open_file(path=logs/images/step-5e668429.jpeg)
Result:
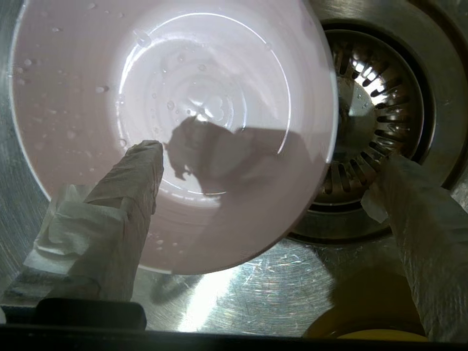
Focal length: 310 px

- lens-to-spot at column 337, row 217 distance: 0.148 m
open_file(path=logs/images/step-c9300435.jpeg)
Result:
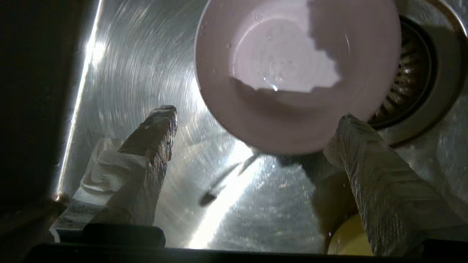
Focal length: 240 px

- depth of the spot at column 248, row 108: 0.184 m
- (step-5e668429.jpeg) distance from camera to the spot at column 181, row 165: 0.154 m
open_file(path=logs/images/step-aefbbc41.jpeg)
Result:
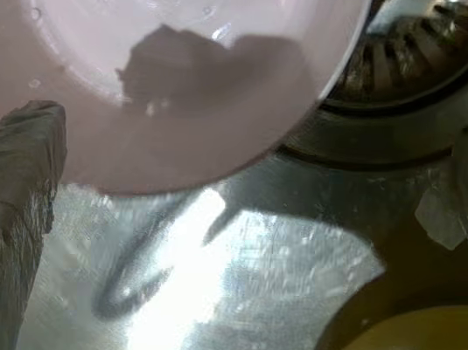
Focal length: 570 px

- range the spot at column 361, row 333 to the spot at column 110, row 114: 0.111 m
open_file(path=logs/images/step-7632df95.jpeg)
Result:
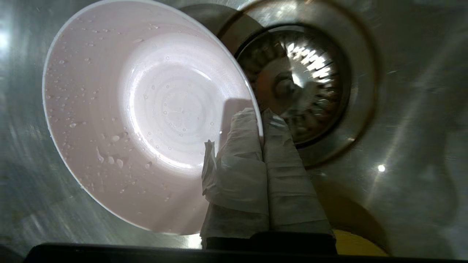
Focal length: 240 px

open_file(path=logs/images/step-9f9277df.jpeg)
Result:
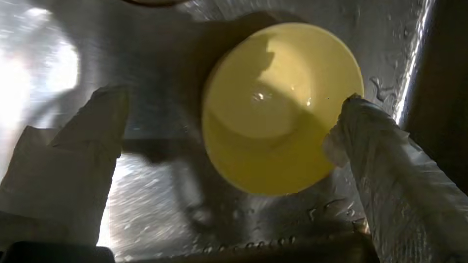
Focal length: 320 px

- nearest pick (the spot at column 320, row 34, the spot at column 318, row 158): the spot at column 320, row 34
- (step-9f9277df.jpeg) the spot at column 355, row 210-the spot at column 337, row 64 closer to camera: the spot at column 337, row 64
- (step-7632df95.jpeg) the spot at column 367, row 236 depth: 0.187 m
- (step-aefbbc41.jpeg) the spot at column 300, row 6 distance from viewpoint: 0.157 m
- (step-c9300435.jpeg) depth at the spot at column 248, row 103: 0.185 m
